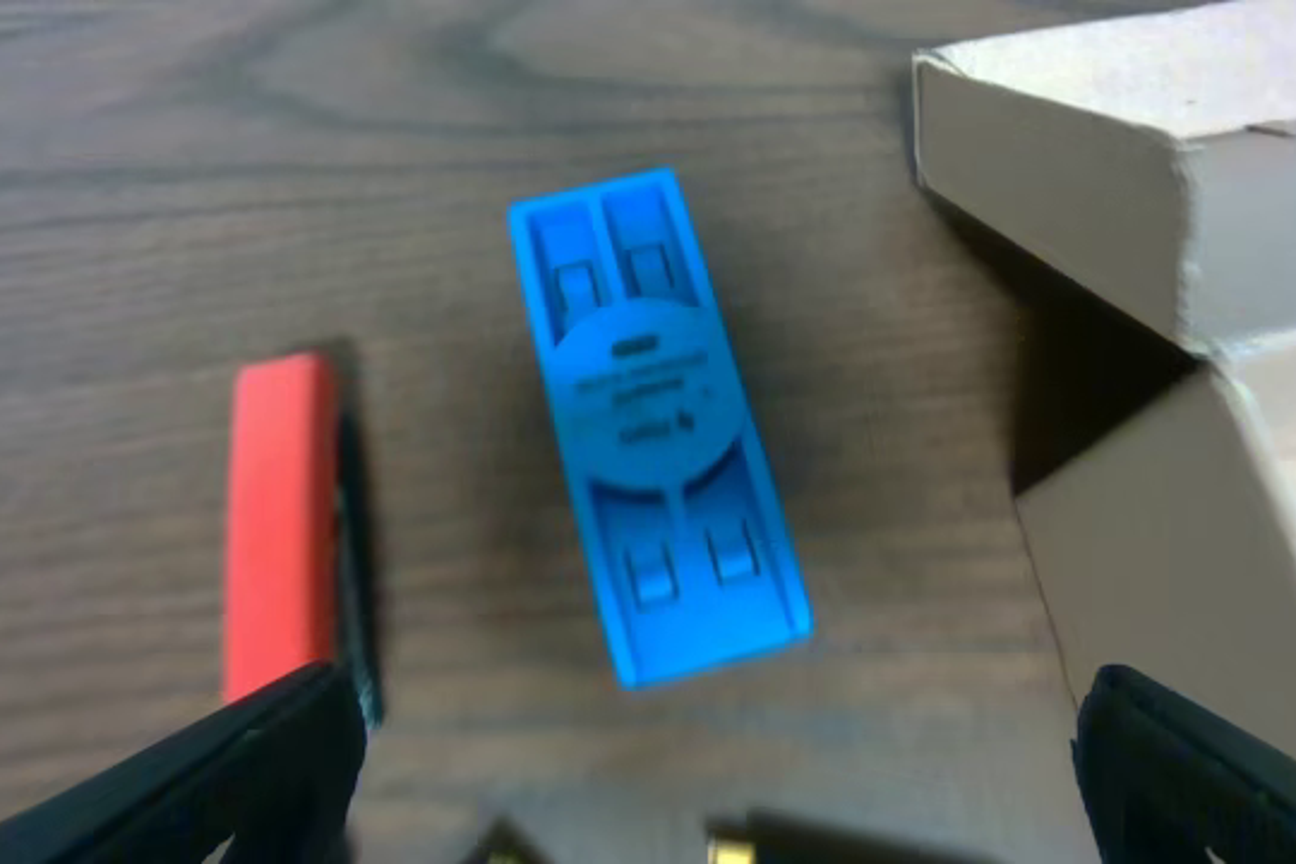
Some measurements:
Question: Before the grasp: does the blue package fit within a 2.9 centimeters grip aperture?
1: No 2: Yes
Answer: 1: No

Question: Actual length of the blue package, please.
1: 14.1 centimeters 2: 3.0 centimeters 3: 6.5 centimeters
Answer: 1: 14.1 centimeters

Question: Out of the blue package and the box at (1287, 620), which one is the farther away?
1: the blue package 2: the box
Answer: 1: the blue package

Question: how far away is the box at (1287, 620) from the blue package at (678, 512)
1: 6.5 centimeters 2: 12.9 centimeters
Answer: 2: 12.9 centimeters

